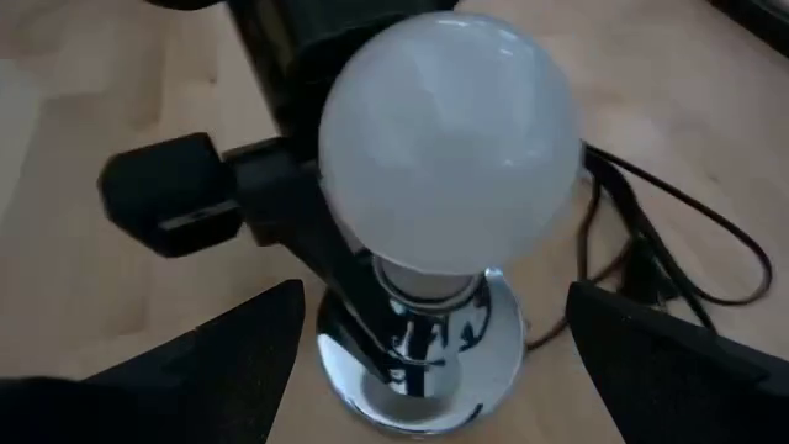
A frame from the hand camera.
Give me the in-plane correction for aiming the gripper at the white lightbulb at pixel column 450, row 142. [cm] You'd go 0.0cm right and 4.3cm up.
